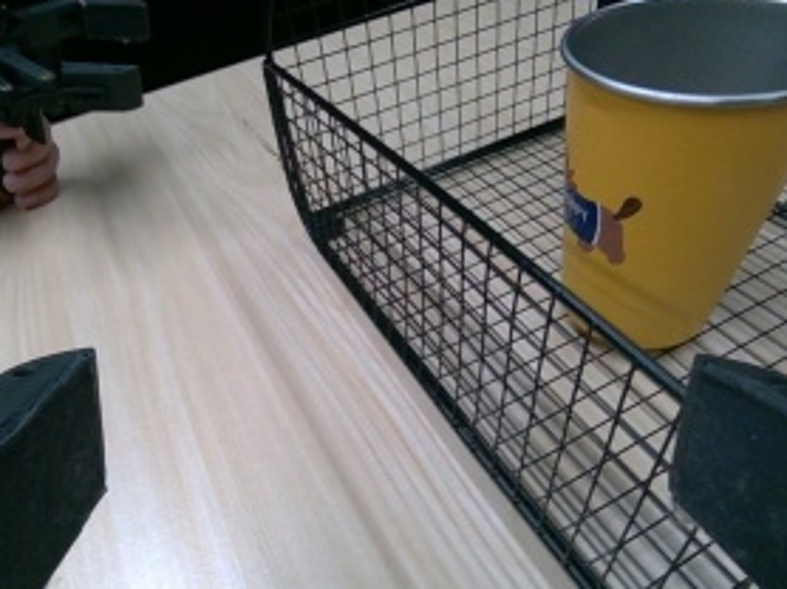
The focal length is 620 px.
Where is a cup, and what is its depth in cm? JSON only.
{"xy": [692, 171], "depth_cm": 18.4}
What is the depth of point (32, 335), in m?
0.33
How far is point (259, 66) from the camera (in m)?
0.54
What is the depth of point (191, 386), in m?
0.28
